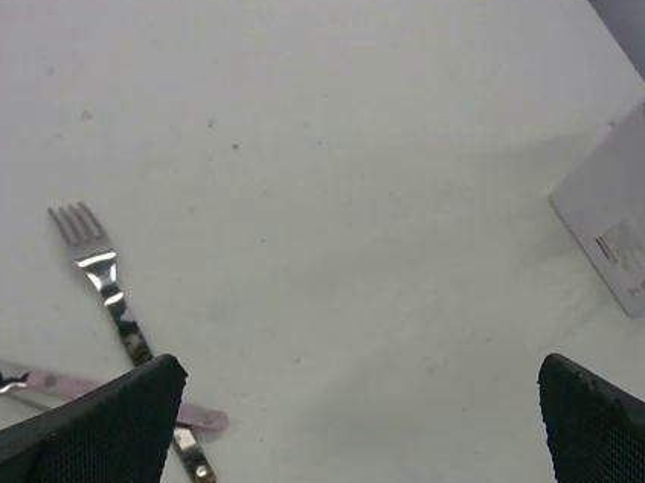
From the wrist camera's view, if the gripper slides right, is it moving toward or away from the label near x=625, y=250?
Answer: Toward.
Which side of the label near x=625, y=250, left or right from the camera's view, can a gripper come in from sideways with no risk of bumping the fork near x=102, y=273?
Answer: Right.
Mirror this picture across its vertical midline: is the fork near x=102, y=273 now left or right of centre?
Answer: Right.
